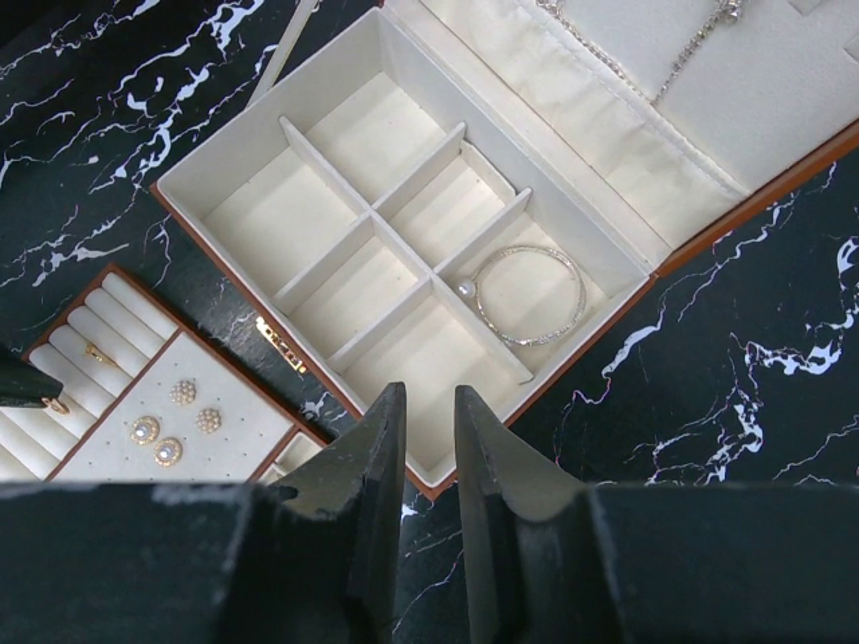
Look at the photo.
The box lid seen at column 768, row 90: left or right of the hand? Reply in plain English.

Looks like right.

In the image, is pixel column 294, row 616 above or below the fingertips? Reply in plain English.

Pixel column 294, row 616 appears below the fingertips in the image.

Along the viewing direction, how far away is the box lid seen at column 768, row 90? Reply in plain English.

Roughly 20.9 centimeters.

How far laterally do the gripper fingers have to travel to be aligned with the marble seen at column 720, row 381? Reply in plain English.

Estimate: 18.8 centimeters right.

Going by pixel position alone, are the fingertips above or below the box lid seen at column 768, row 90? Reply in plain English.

In the image, the fingertips are below the box lid seen at column 768, row 90.

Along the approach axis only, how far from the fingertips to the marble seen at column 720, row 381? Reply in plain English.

11.1 centimeters or so.

